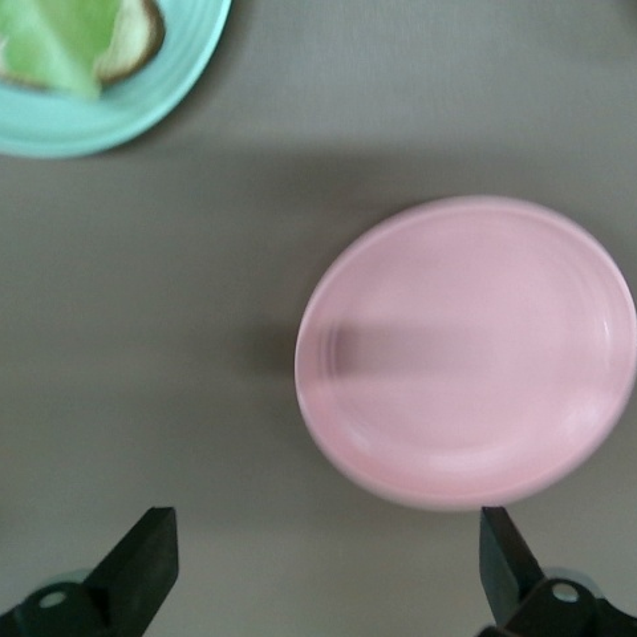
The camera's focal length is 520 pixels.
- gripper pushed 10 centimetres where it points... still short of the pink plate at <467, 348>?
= Yep.
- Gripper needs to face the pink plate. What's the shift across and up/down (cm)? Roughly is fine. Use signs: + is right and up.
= 7, 3
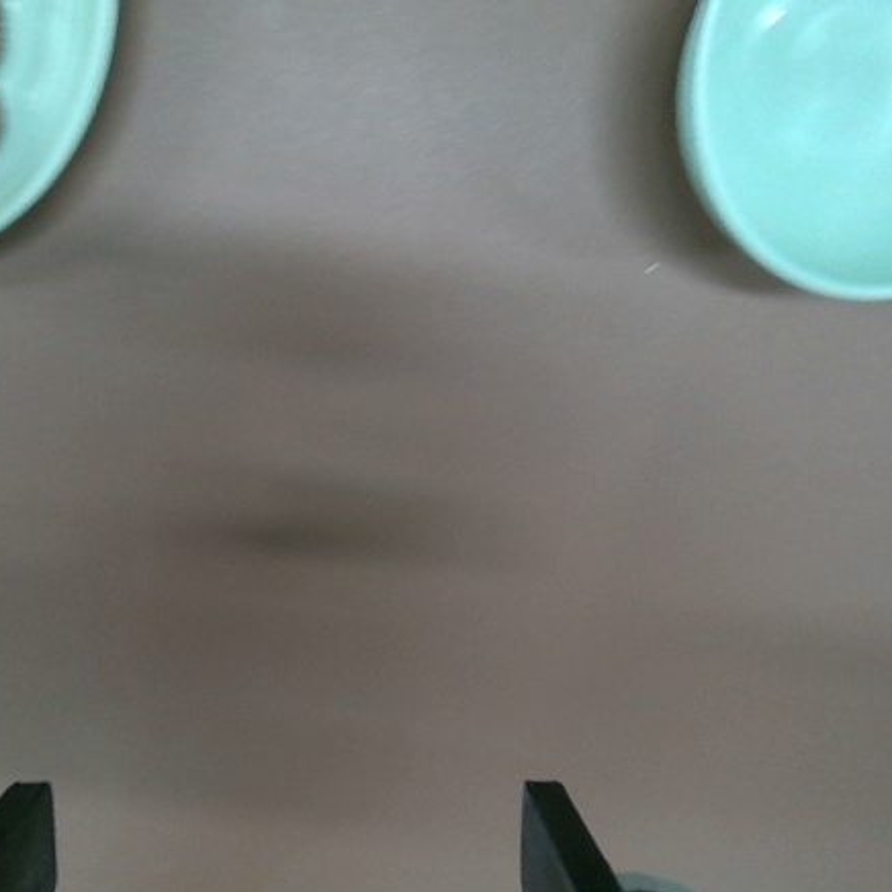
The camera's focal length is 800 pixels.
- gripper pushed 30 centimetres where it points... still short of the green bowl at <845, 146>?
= Nope.
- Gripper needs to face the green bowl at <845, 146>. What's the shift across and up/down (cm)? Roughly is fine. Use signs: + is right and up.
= 19, 18
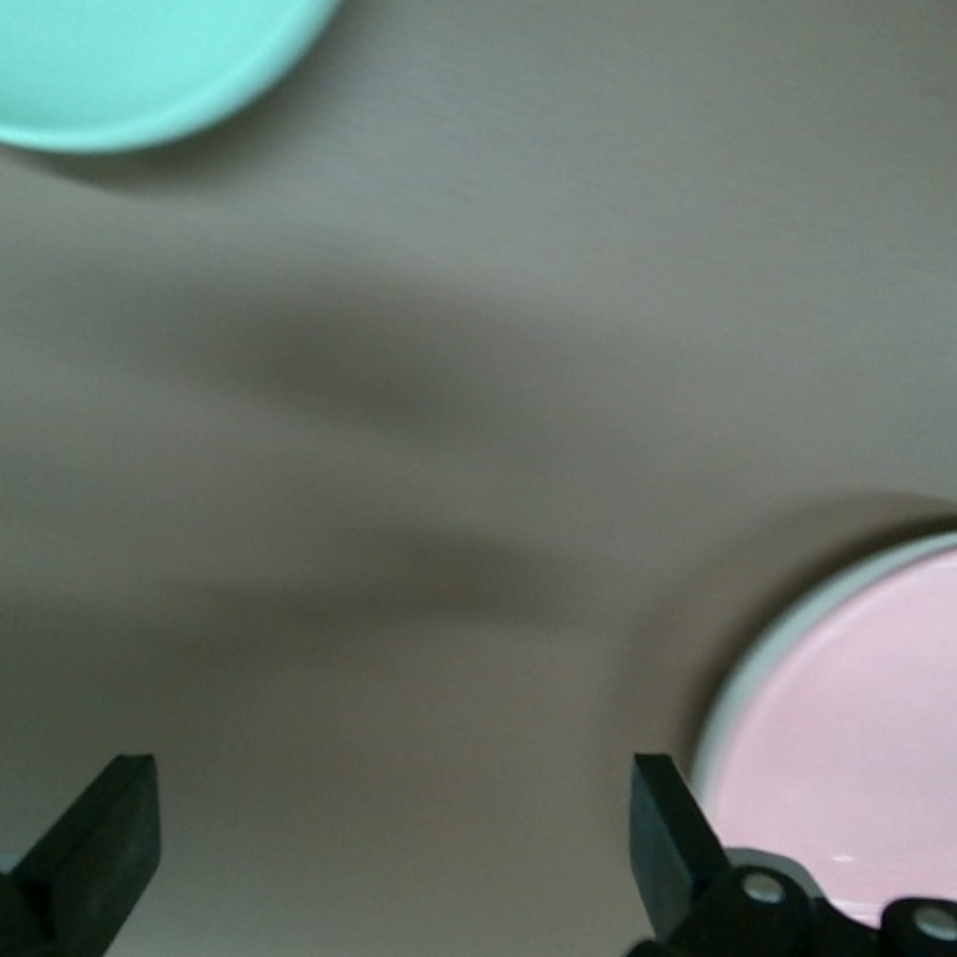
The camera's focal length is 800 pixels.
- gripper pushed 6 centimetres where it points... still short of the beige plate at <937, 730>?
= Yep.
